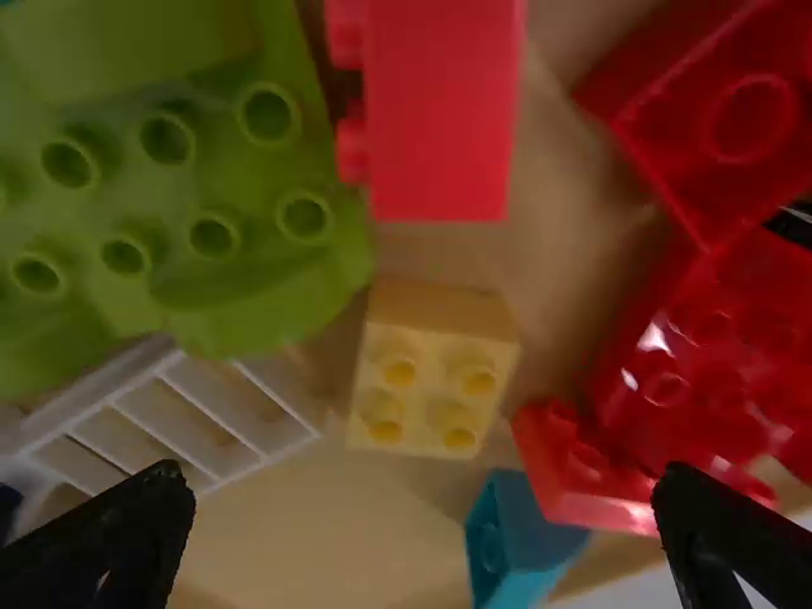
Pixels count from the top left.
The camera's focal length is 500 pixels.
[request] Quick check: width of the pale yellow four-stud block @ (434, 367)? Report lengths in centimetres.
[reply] 3.2
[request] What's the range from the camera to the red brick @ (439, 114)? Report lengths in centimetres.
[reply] 6.7
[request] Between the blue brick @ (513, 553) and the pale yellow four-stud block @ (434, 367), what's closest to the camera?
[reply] pale yellow four-stud block
